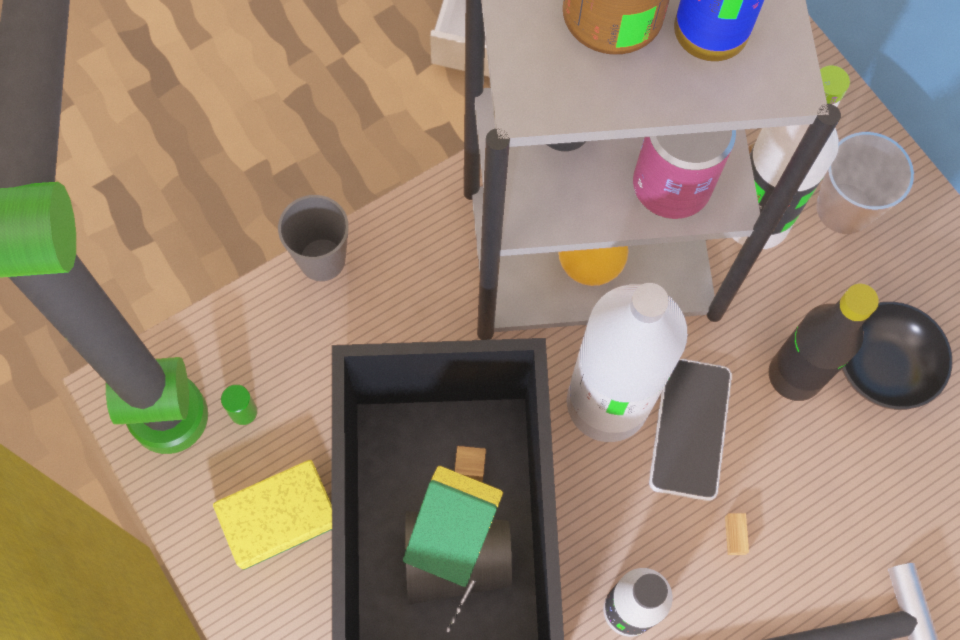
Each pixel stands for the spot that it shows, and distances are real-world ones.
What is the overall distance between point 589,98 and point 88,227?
154.5cm

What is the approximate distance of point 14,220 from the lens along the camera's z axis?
0.823 m

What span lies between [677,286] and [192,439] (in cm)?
53.8

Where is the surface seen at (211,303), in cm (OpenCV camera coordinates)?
(-29.1, -1.8, 136.0)

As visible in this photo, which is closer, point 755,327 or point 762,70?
point 762,70

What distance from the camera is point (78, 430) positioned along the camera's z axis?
214.7 cm

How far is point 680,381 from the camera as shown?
1.330m

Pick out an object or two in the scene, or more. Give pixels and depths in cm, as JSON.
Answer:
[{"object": "phone", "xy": [691, 431], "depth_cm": 131.3}, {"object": "cylinder", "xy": [239, 404], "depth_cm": 126.8}]

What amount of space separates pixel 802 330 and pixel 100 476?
134.1 cm

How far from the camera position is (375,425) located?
1.314m

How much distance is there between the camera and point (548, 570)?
1102mm

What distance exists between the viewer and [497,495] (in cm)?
112.5

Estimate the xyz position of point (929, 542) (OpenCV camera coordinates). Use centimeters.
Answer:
(46.1, 22.8, 128.6)

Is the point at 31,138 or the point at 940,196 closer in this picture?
the point at 31,138

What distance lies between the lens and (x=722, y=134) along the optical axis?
105.6cm

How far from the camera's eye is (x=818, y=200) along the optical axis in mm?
1392

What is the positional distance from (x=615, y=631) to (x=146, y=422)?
0.511 meters

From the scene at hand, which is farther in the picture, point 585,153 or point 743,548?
point 743,548
